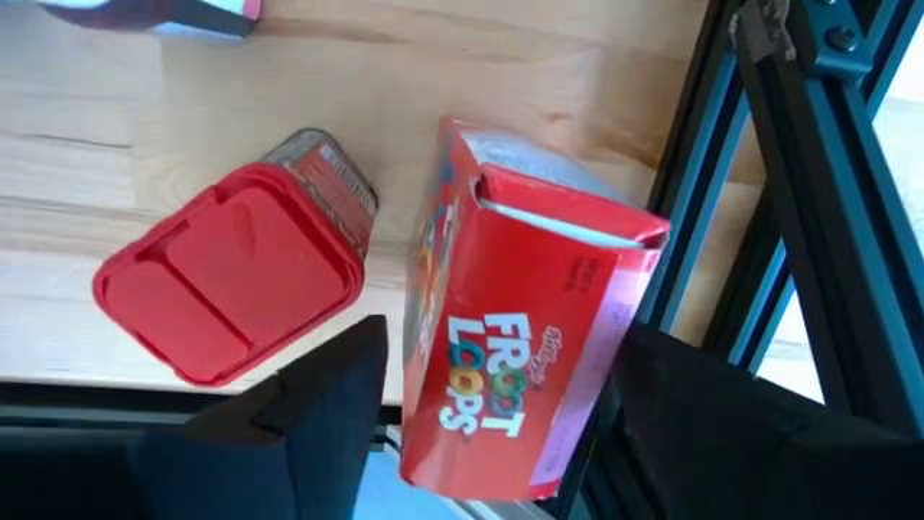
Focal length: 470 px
Prompt: Where's the red-capped jar at column 231, row 275 relative to the claw, left or right? Reply in plain English.
Response: My answer: left.

Prompt: Depth estimate for the red-capped jar at column 231, row 275, please. (Unit: centimeters) A rough figure will do. Reply in plain English.
Response: It's 12 cm away.

